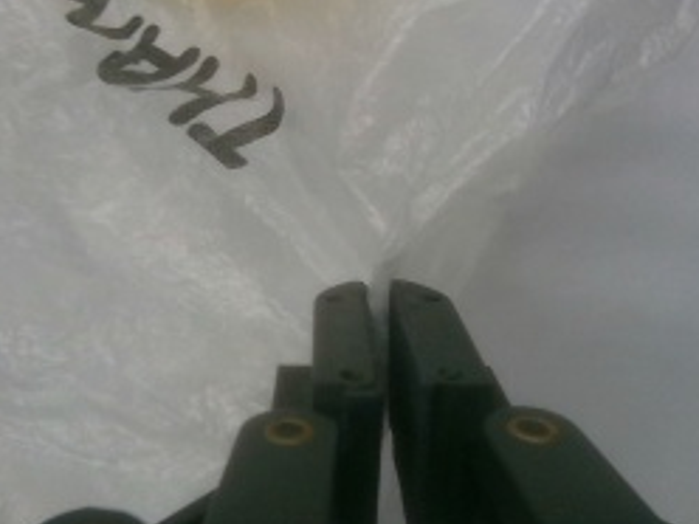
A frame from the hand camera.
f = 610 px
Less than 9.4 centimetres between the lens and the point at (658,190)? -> no
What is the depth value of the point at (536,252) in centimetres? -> ~14.5 centimetres
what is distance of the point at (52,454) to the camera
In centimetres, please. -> ~13.5 centimetres
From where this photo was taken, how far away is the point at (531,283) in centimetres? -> ~14.2 centimetres
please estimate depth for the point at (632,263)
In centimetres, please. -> ~13.9 centimetres
